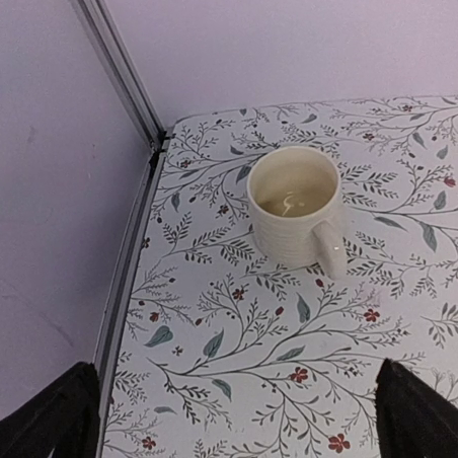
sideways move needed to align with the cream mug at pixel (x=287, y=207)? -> 5.6 cm to the right
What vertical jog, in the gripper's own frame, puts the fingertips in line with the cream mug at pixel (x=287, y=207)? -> 7.4 cm down
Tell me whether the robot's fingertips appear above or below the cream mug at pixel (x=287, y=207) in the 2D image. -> below
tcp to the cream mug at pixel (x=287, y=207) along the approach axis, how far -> 28.4 cm
